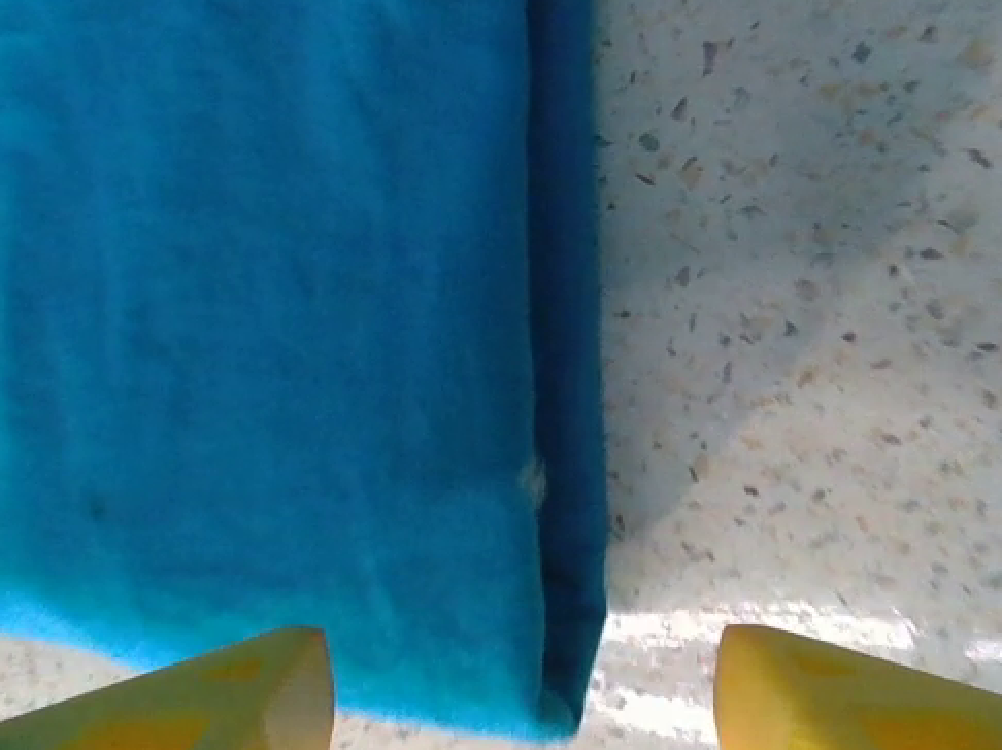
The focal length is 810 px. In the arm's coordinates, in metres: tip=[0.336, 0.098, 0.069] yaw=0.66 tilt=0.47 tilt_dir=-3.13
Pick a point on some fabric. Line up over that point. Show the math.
Fabric: pixel (225, 268)
Where the gripper would land: (639, 508)
Offset right in the picture ~ -0.060 m
Offset up in the picture ~ 0.044 m
Picture right, in the arm's axes = (cos(yaw), sin(yaw)) = (cos(0.66), sin(0.66)) = (0.790, 0.613)
Picture up, in the arm's axes = (-sin(yaw), cos(yaw)) = (-0.613, 0.790)
Move = offset right * picture right + offset up * picture up = -0.060 * (0.790, 0.613) + 0.044 * (-0.613, 0.790) = (-0.074, -0.002) m
Goal = tip + move = (0.336, 0.098) + (-0.074, -0.002) = (0.262, 0.096) m
Distance to move = sqrt((-0.074)**2 + (-0.002)**2) = 0.074 m
Lined up already (within 0.02 m)? 0.074 >= 0.02, so no
